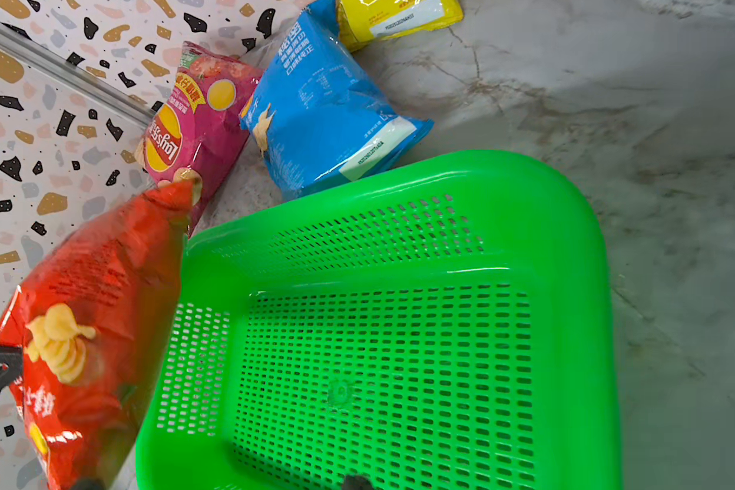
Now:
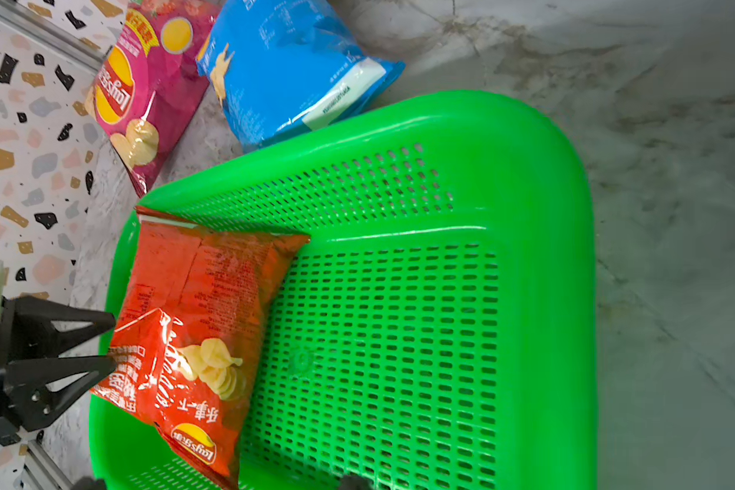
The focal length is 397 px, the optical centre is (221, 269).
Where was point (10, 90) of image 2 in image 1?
[67, 141]
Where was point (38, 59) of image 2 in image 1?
[92, 114]
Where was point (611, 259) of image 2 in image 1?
[637, 299]
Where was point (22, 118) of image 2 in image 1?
[76, 165]
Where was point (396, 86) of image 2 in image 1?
[426, 140]
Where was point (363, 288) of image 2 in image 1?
[399, 324]
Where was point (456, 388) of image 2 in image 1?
[494, 420]
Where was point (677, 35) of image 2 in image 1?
[686, 97]
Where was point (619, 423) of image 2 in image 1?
[655, 456]
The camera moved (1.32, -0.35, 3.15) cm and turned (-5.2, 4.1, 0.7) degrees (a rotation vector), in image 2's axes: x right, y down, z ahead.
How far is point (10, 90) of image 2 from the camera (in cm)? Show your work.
Match in image 1: (67, 141)
Lens distortion: small, but non-square pixels can throw off triangulation
Depth by eye ≈ 74.3 cm
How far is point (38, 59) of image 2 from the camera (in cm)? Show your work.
Match in image 1: (92, 114)
Lens distortion: small, but non-square pixels can throw off triangulation
Depth by eye ≈ 77.2 cm
